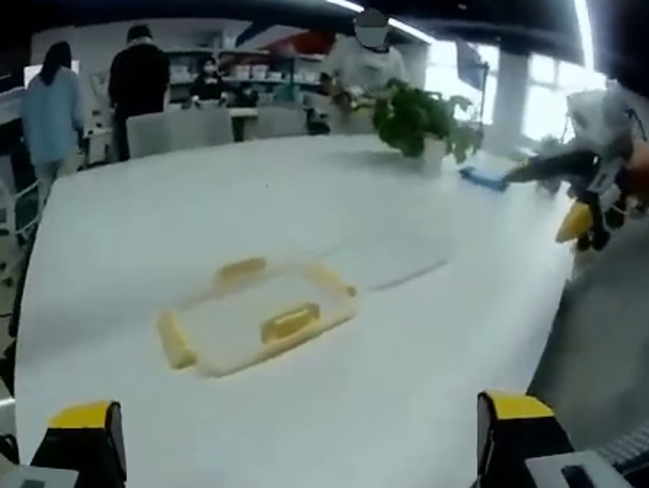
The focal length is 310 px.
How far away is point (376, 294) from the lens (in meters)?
0.353

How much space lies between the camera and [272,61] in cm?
463.1

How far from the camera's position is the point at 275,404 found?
0.700ft

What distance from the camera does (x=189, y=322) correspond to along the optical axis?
28.1 centimetres

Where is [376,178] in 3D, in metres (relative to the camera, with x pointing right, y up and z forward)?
(0.141, 0.177, 0.815)

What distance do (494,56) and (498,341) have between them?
5619 millimetres

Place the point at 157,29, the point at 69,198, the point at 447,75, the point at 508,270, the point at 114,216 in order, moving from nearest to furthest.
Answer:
the point at 508,270, the point at 114,216, the point at 69,198, the point at 157,29, the point at 447,75

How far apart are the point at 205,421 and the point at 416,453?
0.521ft

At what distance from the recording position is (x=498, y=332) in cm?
30.4

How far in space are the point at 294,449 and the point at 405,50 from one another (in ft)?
21.444

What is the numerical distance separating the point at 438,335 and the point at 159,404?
27.3 cm

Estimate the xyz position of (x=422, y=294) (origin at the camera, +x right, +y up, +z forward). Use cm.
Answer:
(12.1, -6.1, 36.1)

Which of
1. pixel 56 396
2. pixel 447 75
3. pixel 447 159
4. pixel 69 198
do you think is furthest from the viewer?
pixel 447 75

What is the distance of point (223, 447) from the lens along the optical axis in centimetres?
17.2

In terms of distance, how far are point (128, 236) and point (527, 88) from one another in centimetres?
550.7

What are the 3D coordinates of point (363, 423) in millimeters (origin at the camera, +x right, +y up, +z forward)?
(32, -135, 205)

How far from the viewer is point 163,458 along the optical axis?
0.503 ft

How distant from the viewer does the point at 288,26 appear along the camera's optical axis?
4.531 meters

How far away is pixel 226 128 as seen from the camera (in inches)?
46.10

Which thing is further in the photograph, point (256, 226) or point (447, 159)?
point (447, 159)

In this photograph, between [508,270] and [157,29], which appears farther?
[157,29]

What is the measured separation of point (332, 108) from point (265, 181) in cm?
112.5

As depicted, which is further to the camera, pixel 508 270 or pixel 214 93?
pixel 214 93
